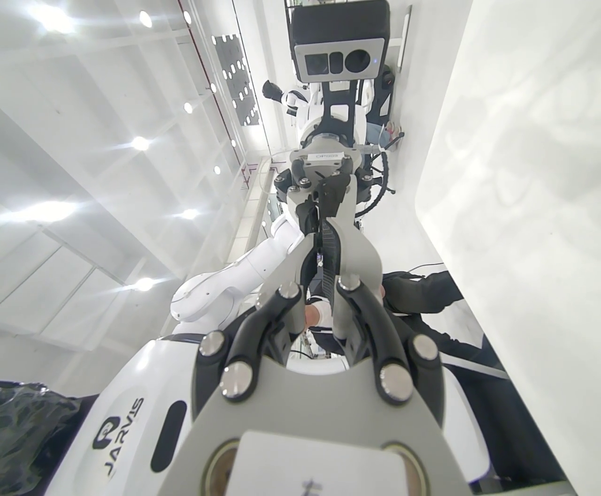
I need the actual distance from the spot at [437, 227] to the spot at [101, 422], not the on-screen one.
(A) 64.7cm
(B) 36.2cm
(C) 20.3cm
(A)
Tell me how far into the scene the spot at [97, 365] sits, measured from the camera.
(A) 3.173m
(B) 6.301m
(A)
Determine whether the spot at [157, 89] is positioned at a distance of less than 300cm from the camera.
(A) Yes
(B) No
(B)
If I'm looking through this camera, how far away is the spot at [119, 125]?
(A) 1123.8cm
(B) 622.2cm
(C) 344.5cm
(C)
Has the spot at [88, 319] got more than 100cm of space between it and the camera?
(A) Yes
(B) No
(A)
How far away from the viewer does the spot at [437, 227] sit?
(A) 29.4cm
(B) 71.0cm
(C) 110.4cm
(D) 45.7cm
(D)
